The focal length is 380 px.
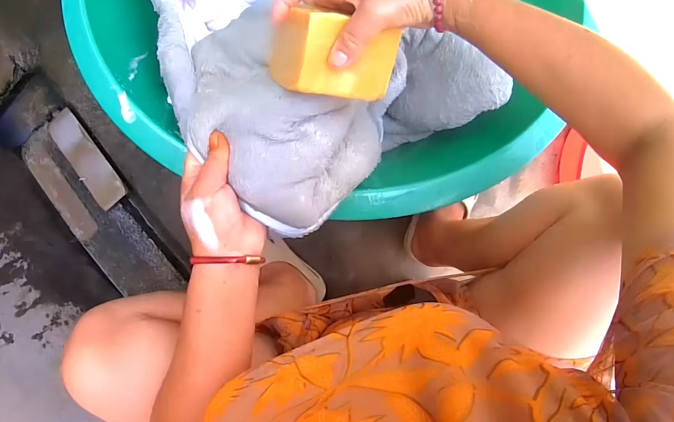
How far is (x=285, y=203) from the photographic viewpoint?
1.086 ft

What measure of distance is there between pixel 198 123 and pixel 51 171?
1.790 feet

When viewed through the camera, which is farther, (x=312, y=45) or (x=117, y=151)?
(x=117, y=151)

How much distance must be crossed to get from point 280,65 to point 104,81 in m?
0.247

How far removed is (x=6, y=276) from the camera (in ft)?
1.440

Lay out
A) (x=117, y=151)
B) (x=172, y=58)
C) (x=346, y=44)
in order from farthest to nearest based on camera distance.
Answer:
(x=117, y=151) > (x=172, y=58) > (x=346, y=44)

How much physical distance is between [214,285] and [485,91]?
1.246 ft

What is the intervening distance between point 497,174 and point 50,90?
2.839 feet

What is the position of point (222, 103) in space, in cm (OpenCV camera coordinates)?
(-10.0, -9.9, 32.2)

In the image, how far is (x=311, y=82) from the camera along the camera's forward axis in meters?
0.308

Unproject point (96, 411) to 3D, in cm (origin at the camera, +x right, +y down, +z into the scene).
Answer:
(-25.1, 20.8, 29.7)

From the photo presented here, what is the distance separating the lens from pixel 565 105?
0.771 feet

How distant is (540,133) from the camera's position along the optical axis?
0.445 m

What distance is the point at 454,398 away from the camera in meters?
0.171

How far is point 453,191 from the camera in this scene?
46.4cm

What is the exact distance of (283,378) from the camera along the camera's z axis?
0.773 feet

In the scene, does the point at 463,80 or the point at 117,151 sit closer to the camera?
the point at 463,80

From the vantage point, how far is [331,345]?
253 mm

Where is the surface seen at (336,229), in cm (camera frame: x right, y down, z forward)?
(-0.1, 3.4, 70.9)

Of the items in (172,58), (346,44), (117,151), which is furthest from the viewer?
(117,151)

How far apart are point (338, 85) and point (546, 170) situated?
565 mm

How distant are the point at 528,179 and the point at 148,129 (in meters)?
0.676

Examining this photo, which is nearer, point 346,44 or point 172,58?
point 346,44
